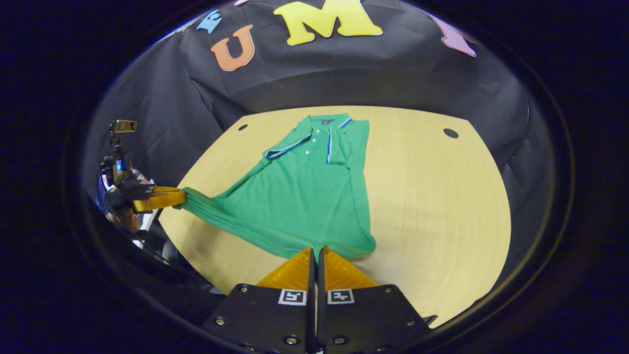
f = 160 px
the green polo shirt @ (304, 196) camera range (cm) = 31.4
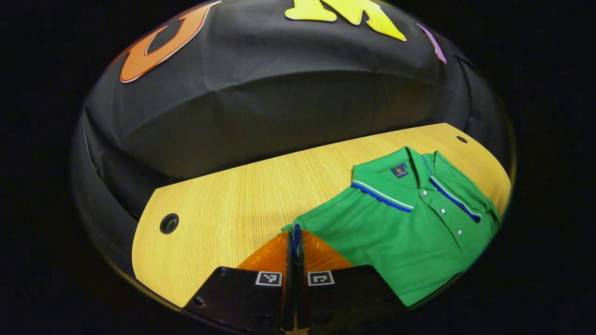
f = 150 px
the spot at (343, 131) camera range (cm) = 29.3
